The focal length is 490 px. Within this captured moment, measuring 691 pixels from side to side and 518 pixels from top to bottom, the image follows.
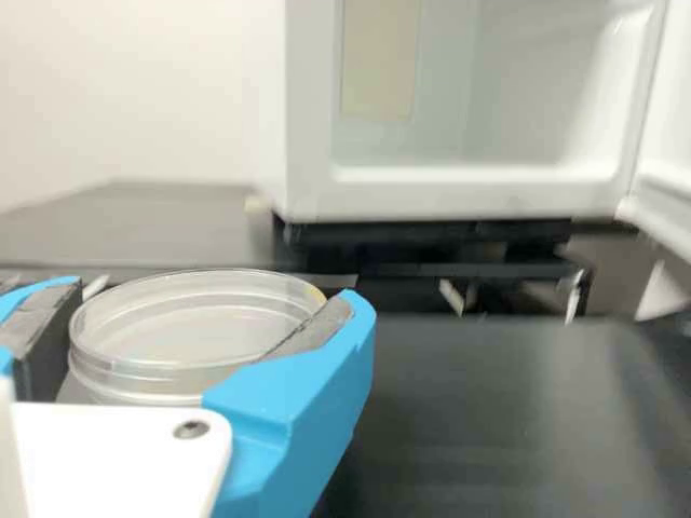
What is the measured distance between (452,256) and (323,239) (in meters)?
0.115

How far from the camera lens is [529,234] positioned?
0.429 metres

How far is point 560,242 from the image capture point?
0.441 metres

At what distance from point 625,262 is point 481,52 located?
34.4 cm

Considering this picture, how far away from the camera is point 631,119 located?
1.400 ft

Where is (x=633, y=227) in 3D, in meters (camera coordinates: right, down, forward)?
(0.262, -0.028, 0.445)

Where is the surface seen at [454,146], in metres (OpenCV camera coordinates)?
(0.154, -0.158, 0.688)

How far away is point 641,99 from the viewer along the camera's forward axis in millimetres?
422

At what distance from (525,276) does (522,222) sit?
0.186 ft

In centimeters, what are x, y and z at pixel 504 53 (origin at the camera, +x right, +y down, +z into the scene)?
(19.4, -25.0, 59.7)

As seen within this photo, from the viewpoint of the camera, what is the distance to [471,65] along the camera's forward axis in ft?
2.153

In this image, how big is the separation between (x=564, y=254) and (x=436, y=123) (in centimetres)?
30.5

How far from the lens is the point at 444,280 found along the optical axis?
0.401 metres

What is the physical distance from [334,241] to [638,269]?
28.4 cm

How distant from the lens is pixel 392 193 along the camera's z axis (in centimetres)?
39.5

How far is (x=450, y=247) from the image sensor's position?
42.3cm

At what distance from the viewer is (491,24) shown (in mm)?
619
